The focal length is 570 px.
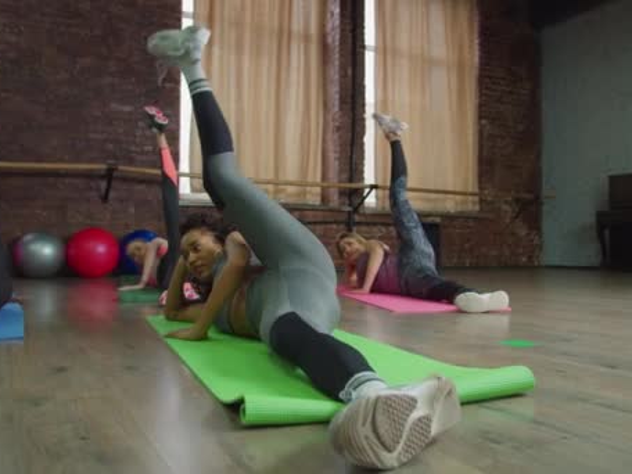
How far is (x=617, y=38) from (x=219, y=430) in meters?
7.05

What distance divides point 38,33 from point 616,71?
235 inches

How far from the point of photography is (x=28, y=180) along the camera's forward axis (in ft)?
15.5

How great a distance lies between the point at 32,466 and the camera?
0.81 m

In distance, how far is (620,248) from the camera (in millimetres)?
6008

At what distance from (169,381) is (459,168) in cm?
581

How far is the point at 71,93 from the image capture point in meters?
4.89

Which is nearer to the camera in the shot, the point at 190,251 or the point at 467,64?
the point at 190,251

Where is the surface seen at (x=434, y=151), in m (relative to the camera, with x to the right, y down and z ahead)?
(1.34, -0.97, 6.52)

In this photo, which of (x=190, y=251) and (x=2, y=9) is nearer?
(x=190, y=251)

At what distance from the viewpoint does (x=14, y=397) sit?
118 cm

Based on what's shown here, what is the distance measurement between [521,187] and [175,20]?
448cm

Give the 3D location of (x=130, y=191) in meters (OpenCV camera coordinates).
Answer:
(-1.64, -0.40, 5.08)

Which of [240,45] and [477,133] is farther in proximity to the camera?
[477,133]

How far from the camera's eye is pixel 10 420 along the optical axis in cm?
102

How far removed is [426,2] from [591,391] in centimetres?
607

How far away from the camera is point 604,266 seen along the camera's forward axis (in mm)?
6230

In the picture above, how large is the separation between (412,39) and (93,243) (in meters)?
4.09

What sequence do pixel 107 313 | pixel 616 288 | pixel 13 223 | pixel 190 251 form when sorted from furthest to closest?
pixel 13 223 > pixel 616 288 > pixel 107 313 > pixel 190 251

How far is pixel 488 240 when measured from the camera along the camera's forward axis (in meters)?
6.86

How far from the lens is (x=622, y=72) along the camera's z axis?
643cm

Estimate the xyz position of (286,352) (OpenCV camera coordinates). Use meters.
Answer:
(-0.07, 0.26, 1.30)

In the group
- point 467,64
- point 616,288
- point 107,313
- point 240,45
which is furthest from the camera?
point 467,64
